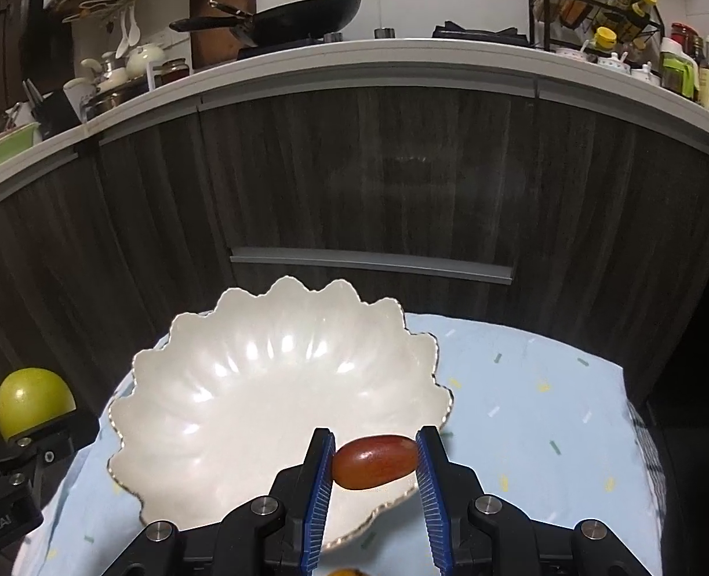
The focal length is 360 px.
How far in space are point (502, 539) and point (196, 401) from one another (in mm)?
326

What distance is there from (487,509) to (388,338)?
0.26 m

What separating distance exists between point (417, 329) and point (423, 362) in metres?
0.12

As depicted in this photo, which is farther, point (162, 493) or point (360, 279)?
point (360, 279)

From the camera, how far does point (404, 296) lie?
69.3cm

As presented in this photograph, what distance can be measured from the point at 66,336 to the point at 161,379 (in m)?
0.64

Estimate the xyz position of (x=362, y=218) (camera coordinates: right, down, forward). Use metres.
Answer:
(0.013, -0.125, 0.633)

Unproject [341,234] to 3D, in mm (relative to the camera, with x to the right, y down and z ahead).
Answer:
(-25, -100, 663)

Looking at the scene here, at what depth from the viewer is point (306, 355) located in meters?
0.36

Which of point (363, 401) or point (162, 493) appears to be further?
point (363, 401)

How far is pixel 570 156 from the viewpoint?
0.46 m

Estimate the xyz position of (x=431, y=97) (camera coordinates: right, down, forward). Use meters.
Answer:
(0.111, -0.298, 0.486)

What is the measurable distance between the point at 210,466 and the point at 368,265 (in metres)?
0.48

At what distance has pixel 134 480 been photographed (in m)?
0.20

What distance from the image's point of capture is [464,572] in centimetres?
5.1

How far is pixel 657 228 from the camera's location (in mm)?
455

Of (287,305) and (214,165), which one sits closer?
(287,305)

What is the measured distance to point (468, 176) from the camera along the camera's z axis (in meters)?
0.54

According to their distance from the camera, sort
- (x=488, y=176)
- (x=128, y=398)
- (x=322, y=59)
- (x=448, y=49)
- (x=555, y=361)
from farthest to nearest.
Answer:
(x=488, y=176)
(x=322, y=59)
(x=448, y=49)
(x=555, y=361)
(x=128, y=398)

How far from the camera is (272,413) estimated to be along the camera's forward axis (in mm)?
310

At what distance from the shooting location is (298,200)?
64.4 centimetres

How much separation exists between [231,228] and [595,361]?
68.4 cm

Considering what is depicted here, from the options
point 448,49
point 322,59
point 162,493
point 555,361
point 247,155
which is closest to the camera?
point 162,493
